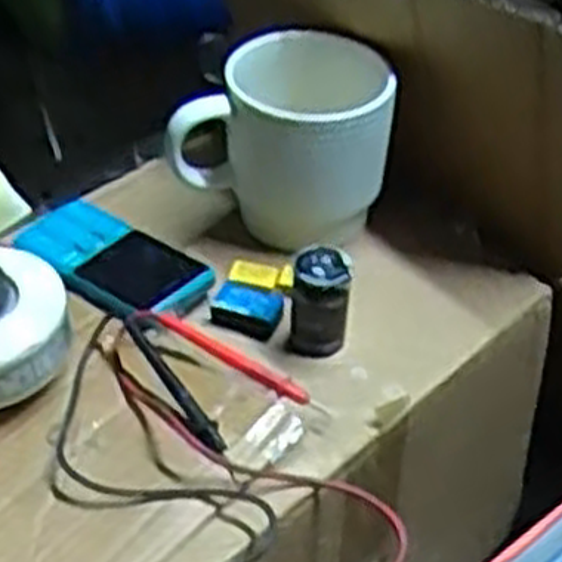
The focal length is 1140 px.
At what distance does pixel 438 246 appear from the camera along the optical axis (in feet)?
2.206

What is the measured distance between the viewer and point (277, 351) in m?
0.608

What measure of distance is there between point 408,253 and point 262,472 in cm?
20.3

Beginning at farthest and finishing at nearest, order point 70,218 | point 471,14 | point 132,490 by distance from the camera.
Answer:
point 70,218 → point 471,14 → point 132,490

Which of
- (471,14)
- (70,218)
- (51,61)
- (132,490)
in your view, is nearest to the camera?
(132,490)

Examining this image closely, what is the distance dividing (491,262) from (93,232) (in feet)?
0.761

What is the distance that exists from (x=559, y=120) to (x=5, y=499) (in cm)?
33.7

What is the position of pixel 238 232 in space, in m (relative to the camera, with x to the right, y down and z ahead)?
(-0.025, -0.028, 0.686)

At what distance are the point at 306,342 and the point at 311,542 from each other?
0.108 meters

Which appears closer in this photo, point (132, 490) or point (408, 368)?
point (132, 490)

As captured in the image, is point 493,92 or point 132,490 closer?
point 132,490

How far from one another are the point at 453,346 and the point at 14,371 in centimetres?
23.1

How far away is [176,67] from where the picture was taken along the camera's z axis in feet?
2.671

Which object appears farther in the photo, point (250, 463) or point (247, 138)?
point (247, 138)

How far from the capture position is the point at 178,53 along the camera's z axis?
31.18 inches

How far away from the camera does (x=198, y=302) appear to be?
61.4 centimetres

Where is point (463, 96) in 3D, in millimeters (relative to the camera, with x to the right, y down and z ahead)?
(98, -98, 623)

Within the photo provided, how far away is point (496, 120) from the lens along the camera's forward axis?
2.031 feet

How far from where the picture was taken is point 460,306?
643 millimetres

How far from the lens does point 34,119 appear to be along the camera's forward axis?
2.541 feet

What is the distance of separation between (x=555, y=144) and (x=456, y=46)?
0.240 feet

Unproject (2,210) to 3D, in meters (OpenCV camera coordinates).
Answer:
(-0.130, -0.033, 0.534)

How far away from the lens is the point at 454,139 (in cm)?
64.1
